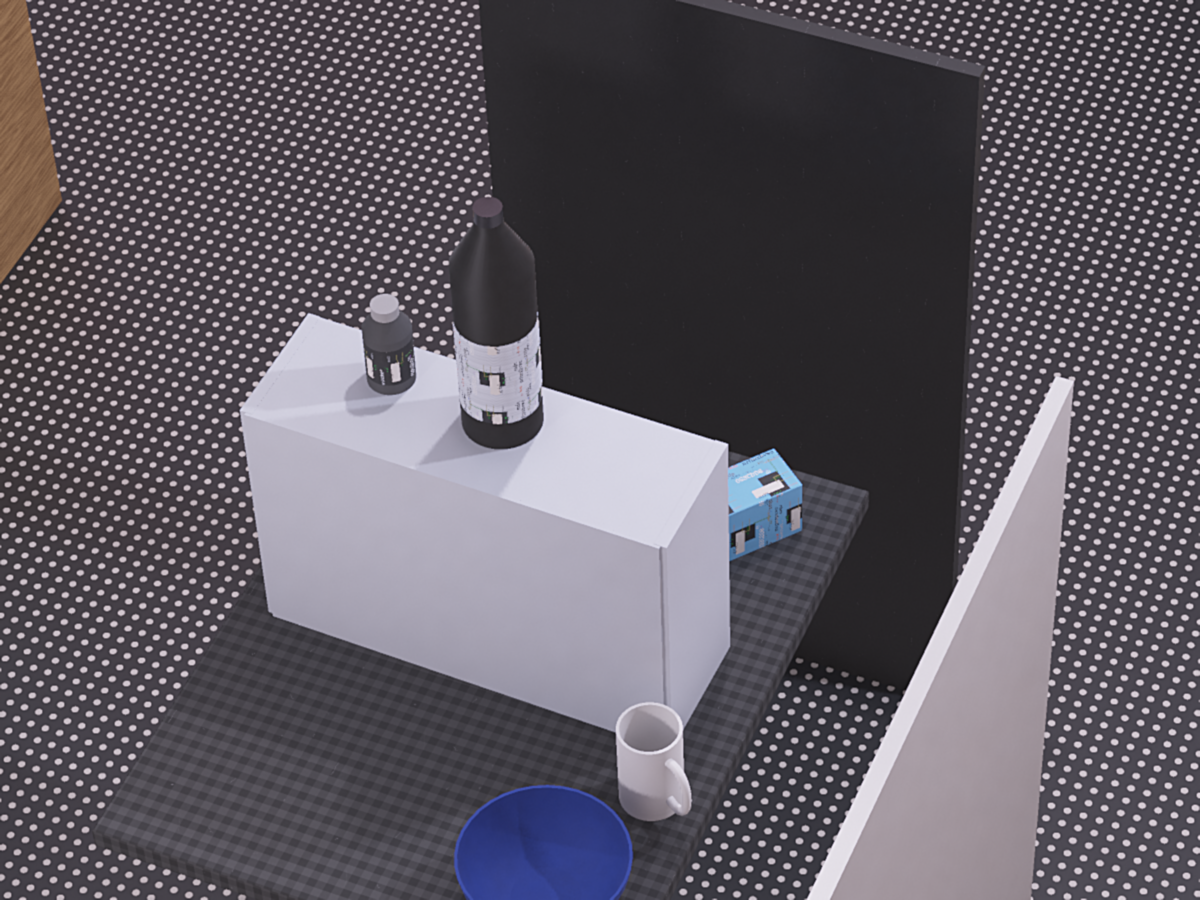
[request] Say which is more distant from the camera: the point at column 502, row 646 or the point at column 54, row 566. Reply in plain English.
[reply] The point at column 54, row 566 sits farther back.
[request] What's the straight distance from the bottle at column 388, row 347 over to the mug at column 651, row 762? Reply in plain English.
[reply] Straight line: 0.52m.
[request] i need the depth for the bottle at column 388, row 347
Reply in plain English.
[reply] 4.14m from the camera.
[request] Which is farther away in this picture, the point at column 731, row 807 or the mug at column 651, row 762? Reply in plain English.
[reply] My answer is the point at column 731, row 807.
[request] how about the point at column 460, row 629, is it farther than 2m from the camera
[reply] Yes
